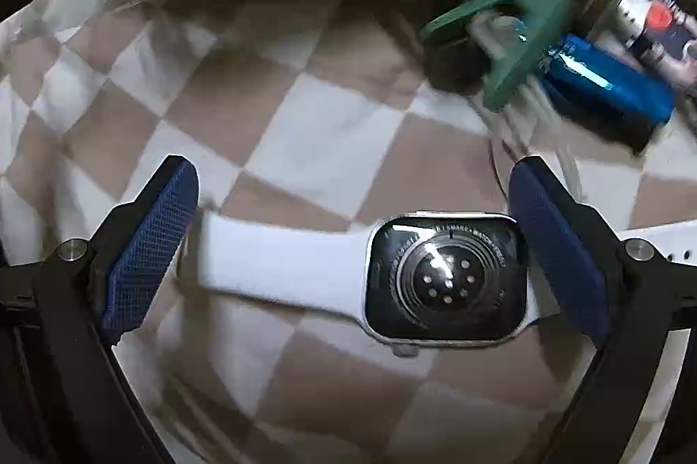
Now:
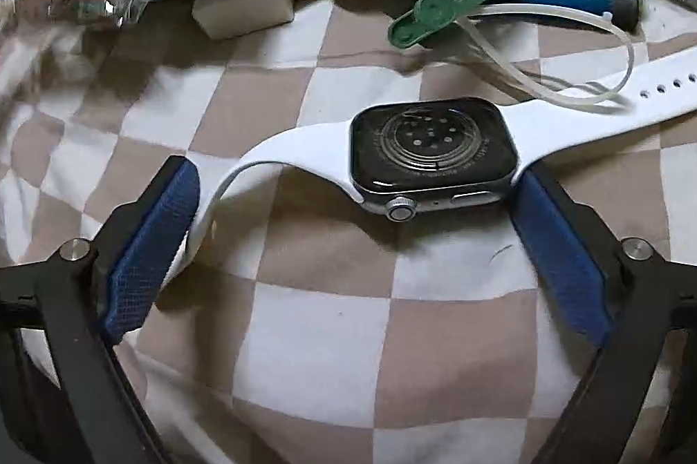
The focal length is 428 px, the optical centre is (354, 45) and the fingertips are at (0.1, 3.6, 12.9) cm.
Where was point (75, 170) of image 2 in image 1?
[63, 98]
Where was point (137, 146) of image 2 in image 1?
[132, 106]
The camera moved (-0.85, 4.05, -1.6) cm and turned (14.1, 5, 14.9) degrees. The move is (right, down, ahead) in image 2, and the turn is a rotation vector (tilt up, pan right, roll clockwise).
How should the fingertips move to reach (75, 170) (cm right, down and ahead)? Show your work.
Same point in image 1: (63, 98)
Lens distortion: large, but it mostly cancels out here
Corrected for the turn = (63, 98) rotated by (-14.1, -5, -14.9) degrees = (17, 311)
Shift in y = 311 - 170 = 141 px
Pixels from centre = 311 - 45 = 266 px
Depth = (focal length * move down - pixels from centre * move ahead) / shift = (428 * 4.05 - 266 * (-1.6)) / 141 = (1733.4 - (-425.6)) / 141 = 2159 / 141 = 15.3 cm
Right of the camera ≈ -12.3 cm
Down from the camera ≈ 5.5 cm
Offset = (right, down, depth) - fingertips = (-12.3, 5.5, 15.3) - (0.1, 3.6, 12.9) = (-12.4, 1.9, 2.4) cm
If I closed now, would that point be between the fingertips? no
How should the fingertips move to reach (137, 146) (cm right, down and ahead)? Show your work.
Same point in image 1: (132, 106)
Lens distortion: large, but it mostly cancels out here
Corrected for the turn = (132, 106) rotated by (-14.1, -5, -14.9) degrees = (101, 296)
Shift in y = 296 - 146 = 150 px
Pixels from centre = 296 - 45 = 251 px
Depth = (focal length * move down - pixels from centre * move ahead) / shift = (428 * 4.05 - 251 * (-1.6)) / 150 = (1733.4 - (-401.6)) / 150 = 2135 / 150 = 14.2 cm
Right of the camera ≈ -8.1 cm
Down from the camera ≈ 3.8 cm
Offset = (right, down, depth) - fingertips = (-8.1, 3.8, 14.2) - (0.1, 3.6, 12.9) = (-8.2, 0.2, 1.3) cm
If I closed now, would that point be between the fingertips? no
